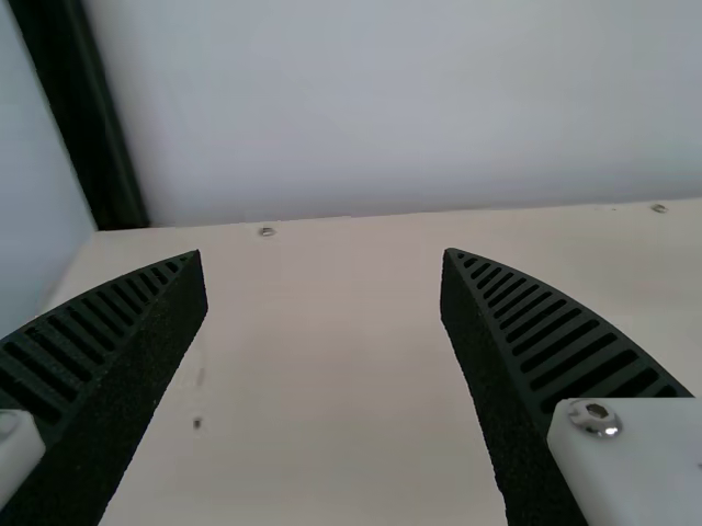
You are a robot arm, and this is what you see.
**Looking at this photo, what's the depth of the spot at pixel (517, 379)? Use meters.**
0.082 m.

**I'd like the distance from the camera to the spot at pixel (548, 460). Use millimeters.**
I'd estimate 68 mm.

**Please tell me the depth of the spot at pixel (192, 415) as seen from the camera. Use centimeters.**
Close to 26.7 cm.

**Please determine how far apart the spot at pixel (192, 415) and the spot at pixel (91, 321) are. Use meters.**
Around 0.197 m.

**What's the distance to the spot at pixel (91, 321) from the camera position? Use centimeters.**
The camera is 9.4 cm from the spot at pixel (91, 321).

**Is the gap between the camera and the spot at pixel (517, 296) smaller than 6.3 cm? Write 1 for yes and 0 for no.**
0

